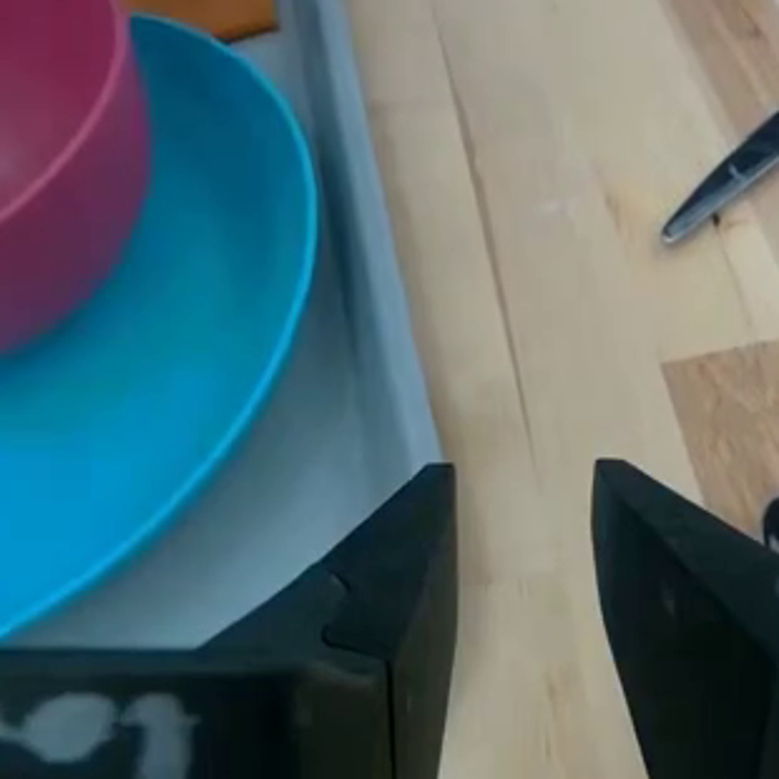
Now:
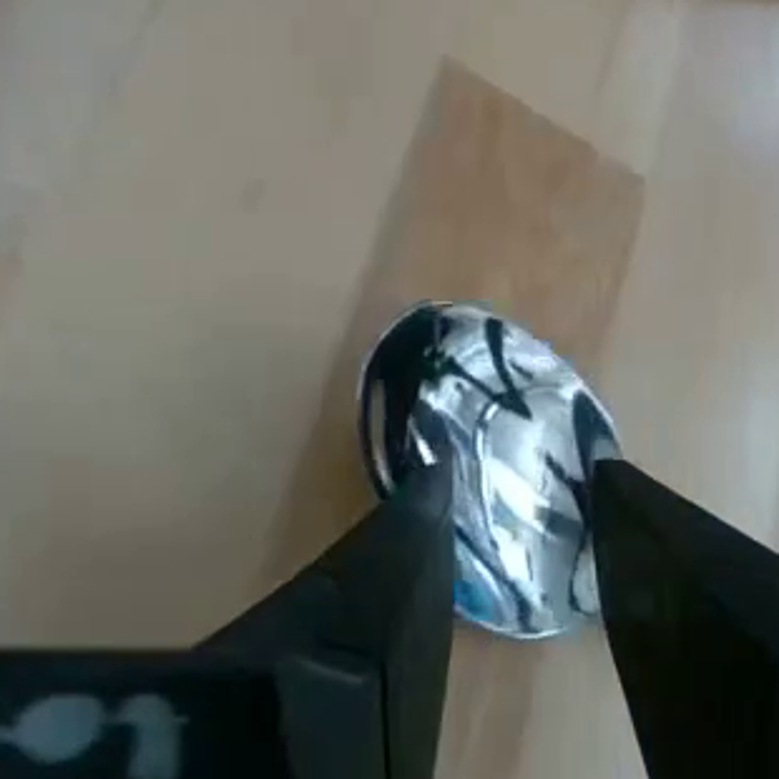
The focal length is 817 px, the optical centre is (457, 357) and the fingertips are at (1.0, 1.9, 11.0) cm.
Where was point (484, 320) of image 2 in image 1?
out of view
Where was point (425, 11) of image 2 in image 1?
[634, 350]
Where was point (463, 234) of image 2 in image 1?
[736, 446]
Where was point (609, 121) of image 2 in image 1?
[763, 319]
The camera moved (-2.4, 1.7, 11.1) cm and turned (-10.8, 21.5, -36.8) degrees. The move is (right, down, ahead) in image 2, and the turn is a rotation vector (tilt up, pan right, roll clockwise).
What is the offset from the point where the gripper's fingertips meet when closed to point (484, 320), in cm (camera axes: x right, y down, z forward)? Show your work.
In image 1: out of view, so can't triangulate
Depth by eye ~ 12.1 cm
Right of the camera = (x - centre x) * depth / focal length = (484 - 457) * 12.1 / 817 = 0.4 cm
Down from the camera = (y - centre y) * depth / focal length = (320 - 357) * 12.1 / 817 = -0.5 cm
Offset = (right, down, depth) - fingertips = (0.4, -0.5, 12.1) - (1.0, 1.9, 11.0) = (-0.6, -2.4, 1.1) cm
If I closed now, would that point be between the fingertips? no
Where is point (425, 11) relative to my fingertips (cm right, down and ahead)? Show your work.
In image 1: (634, 350)
Lens distortion: small
With the camera's turn undone = (634, 350) rotated by (10.8, -21.5, 36.8) degrees = (362, 216)
Shift in y = 216 - 11 = 205 px
Pixels from centre = 216 - 357 = -141 px
Depth = (focal length * move down - pixels from centre * move ahead) / shift = (817 * 1.7 - (-141) * 11.1) / 205 = (1388.9 - (-1565.1)) / 205 = 2954 / 205 = 14.4 cm
Right of the camera = (x - centre x) * depth / focal length = (425 - 457) * 14.4 / 817 = -0.6 cm
Down from the camera = (y - centre y) * depth / focal length = (11 - 357) * 14.4 / 817 = -6.1 cm
Offset = (right, down, depth) - fingertips = (-0.6, -6.1, 14.4) - (1.0, 1.9, 11.0) = (-1.6, -8.0, 3.4) cm
If I closed now, would that point be between the fingertips? no
